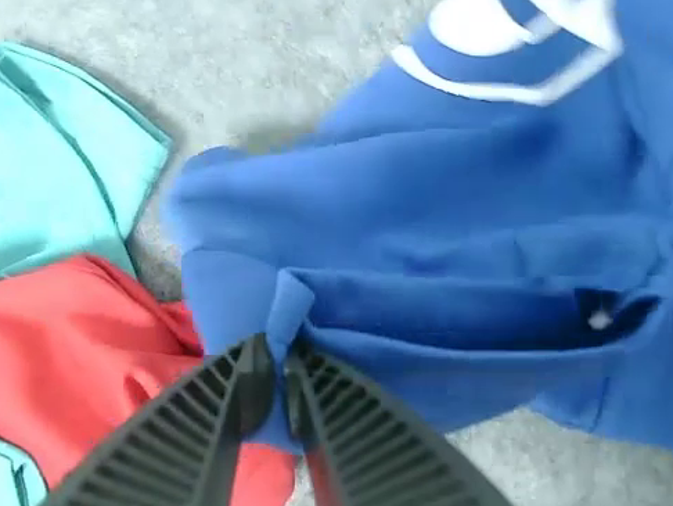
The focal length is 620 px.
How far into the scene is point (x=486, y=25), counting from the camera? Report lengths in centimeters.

22.5cm

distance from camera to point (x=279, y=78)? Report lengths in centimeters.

27.0cm

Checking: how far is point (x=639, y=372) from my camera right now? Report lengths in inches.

7.4in

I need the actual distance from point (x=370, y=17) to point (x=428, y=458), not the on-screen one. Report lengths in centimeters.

21.1cm

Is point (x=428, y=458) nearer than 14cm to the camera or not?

yep

